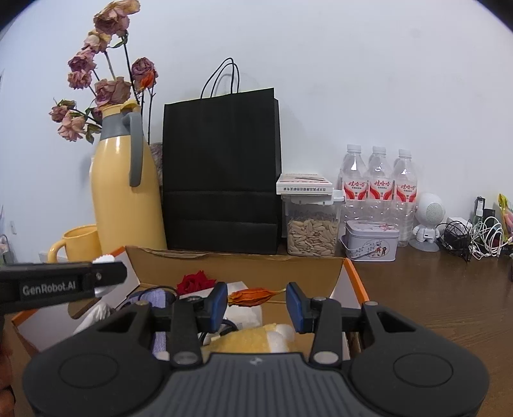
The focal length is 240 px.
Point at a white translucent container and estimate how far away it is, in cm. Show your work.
Pixel: (312, 217)
Endpoints: (286, 227), (339, 222)
Span in pixels = √((339 - 286)² + (227 - 222)²) = 53 px
Real span ≈ 10.3 cm
Distance = focal length × real span / span in pixels = 240 × 10.3 / 53 = 46.6 cm
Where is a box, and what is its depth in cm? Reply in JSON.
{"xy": [367, 241], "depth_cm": 41.8}
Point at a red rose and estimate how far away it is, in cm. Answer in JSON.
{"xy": [193, 283], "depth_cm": 29.8}
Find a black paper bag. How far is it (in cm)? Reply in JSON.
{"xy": [221, 151], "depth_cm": 44.9}
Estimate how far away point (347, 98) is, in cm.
46.0
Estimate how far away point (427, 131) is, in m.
0.437
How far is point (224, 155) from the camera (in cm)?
44.9
